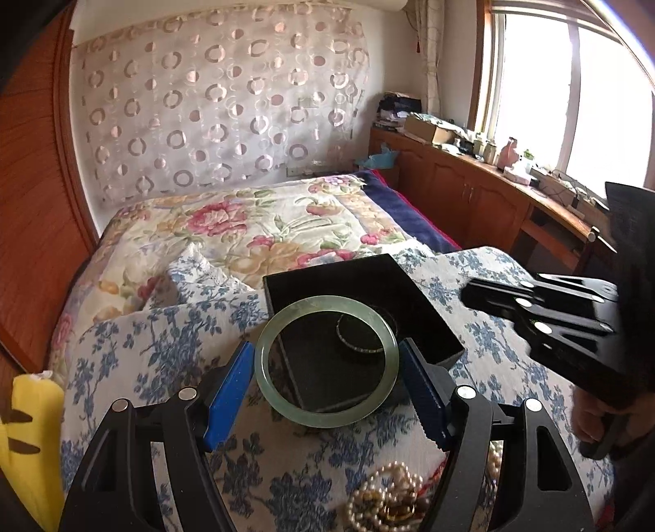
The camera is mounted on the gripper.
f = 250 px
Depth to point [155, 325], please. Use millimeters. Its depth is about 225 millimeters.
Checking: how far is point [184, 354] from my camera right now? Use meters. Close to 0.209 meters.
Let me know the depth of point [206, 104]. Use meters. 1.318 meters.
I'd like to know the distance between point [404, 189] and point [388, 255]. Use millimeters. My estimate is 1747 millimeters.
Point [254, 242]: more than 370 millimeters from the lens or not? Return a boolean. True
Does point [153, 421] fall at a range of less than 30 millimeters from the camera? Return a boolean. False
